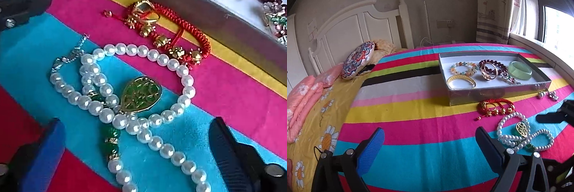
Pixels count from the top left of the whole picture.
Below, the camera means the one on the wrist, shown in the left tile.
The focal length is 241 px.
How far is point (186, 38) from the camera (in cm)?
17.3
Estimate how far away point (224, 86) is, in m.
0.149
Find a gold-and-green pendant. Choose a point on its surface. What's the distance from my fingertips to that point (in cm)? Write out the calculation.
Where the fingertips would meet: at (139, 128), depth ≈ 12.9 cm
Gold-and-green pendant: at (141, 95), depth ≈ 13.9 cm
Ahead = object depth - fingertip depth = 13.9 - 12.9 = 1.0 cm
Right of the fingertips ≈ 0.2 cm
Down from the fingertips ≈ -1.7 cm
Distance = sqrt(ahead^2 + right^2 + down^2) = sqrt(1.0^2 + 0.2^2 + (-1.7)^2) = 2.0 cm
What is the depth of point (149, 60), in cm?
15.7
